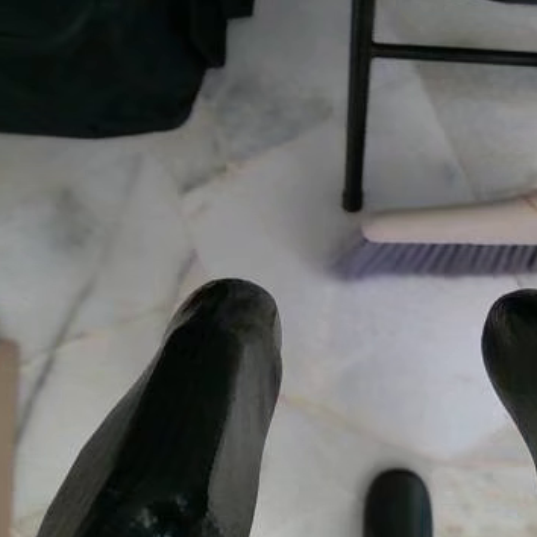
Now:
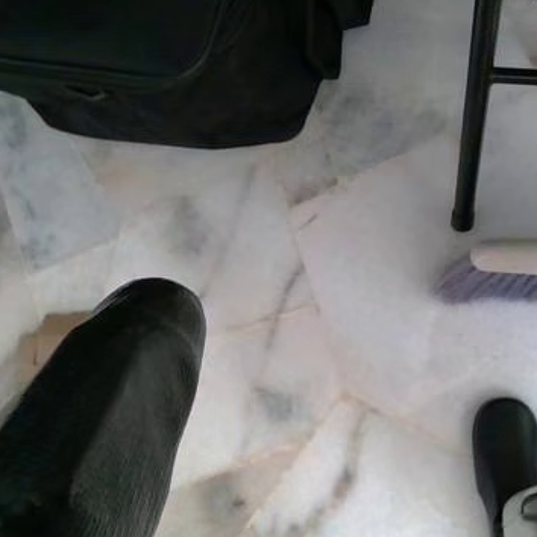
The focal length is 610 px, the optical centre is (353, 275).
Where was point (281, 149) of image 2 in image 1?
[167, 138]
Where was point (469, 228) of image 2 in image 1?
[359, 208]
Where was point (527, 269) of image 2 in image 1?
[416, 237]
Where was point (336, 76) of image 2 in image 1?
[221, 65]
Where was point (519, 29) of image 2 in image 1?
[395, 21]
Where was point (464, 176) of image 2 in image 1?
[352, 154]
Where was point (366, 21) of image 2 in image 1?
[249, 13]
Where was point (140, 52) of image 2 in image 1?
[12, 14]
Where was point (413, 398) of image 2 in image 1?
[313, 377]
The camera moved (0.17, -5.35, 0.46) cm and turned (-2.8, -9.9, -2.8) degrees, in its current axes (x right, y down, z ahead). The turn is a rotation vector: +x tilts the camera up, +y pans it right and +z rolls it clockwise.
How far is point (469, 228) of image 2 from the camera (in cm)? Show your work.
Same point in image 1: (359, 208)
Lens distortion: small
Without the rotation = (359, 208) rotated by (2.8, 9.9, 2.8) degrees = (470, 179)
Parallax in y = 179 - 228 = -49 px
Pixels from centre = 179 - 275 = -96 px
Depth = (focal length * move down - pixels from centre * move ahead) / parallax = (610 * (-5.35) - (-96) * 0.46) / (-49) = (-3263.5 - (-44.16)) / (-49) = -3219.34 / (-49) = 65.7 cm
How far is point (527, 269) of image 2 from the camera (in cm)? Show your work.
Same point in image 1: (416, 237)
Lens distortion: small
Without the rotation = (416, 237) rotated by (2.8, 9.9, 2.8) degrees = (529, 211)
Parallax in y = 211 - 269 = -58 px
Pixels from centre = 211 - 275 = -64 px
Depth = (focal length * move down - pixels from centre * move ahead) / parallax = (610 * (-5.35) - (-64) * 0.46) / (-58) = (-3263.5 - (-29.44)) / (-58) = -3234.06 / (-58) = 55.8 cm
